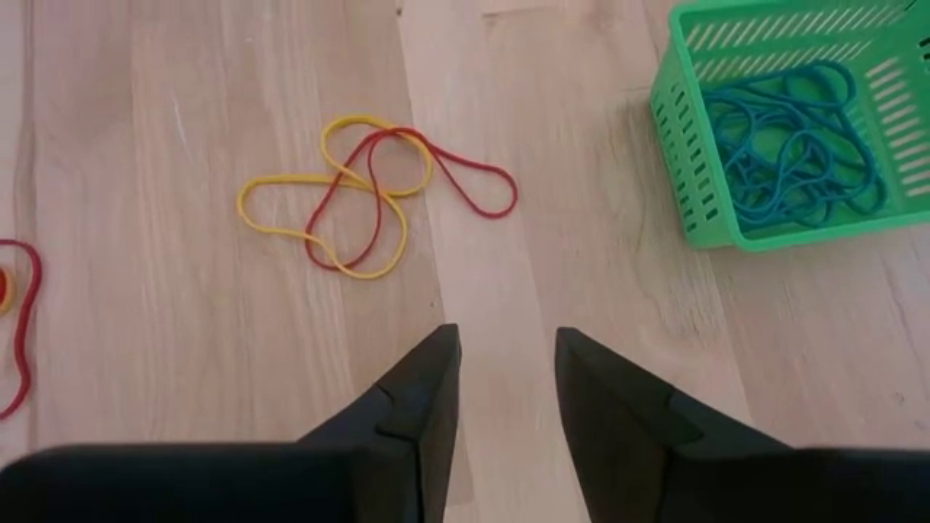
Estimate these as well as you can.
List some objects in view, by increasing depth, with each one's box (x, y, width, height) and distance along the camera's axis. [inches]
1. red rubber band: [0, 240, 42, 181]; 8.5 in
2. red rubber band: [305, 126, 214, 144]; 9.6 in
3. green plastic basket: [651, 0, 279, 251]; 9.7 in

